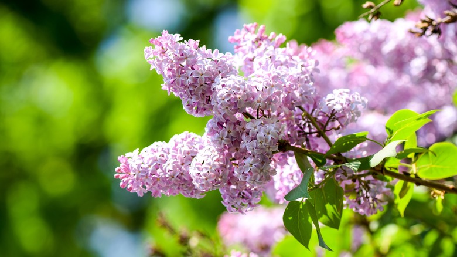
- what depth is the surface at column 241, row 88 at
Round it. Answer in a sentence.
- The camera is 0.76 metres from the surface at column 241, row 88.
- Compute the depth of the brown branch near column 316, row 126 in camera coordinates. Round it. Tell me briefly.
- About 0.83 metres from the camera.
- For this image, determine the depth of the sunlit leaf near column 328, row 203. Round it. Tell me briefly.
- About 0.82 metres from the camera.
